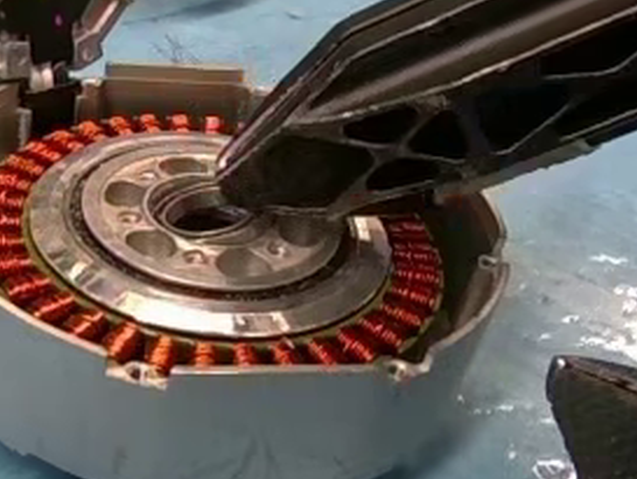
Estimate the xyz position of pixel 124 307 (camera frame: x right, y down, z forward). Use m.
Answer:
(-0.028, 0.010, 0.130)

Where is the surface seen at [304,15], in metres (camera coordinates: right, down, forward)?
(-0.006, -0.075, 0.320)

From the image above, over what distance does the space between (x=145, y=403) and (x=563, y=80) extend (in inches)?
2.61

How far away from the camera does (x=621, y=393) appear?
96 millimetres

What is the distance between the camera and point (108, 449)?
11.9cm

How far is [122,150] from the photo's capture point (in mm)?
163

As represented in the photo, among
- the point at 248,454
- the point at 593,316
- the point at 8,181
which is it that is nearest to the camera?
the point at 248,454

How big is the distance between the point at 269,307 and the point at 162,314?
0.016m

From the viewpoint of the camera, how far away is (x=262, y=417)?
120 mm

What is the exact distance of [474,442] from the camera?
0.164 meters

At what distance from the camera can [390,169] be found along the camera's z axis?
0.137 m

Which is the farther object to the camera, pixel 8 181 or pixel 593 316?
pixel 593 316

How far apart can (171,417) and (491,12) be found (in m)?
0.067

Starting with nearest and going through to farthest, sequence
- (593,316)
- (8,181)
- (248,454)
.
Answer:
(248,454)
(8,181)
(593,316)

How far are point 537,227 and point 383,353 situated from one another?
105 mm

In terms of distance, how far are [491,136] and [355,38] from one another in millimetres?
24

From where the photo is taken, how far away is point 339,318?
0.457 feet

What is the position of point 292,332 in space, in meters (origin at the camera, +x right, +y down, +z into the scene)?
(-0.004, 0.014, 0.135)

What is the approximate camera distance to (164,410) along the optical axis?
0.115 meters

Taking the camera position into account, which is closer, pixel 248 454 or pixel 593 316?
pixel 248 454

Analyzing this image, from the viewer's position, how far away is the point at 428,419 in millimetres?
138
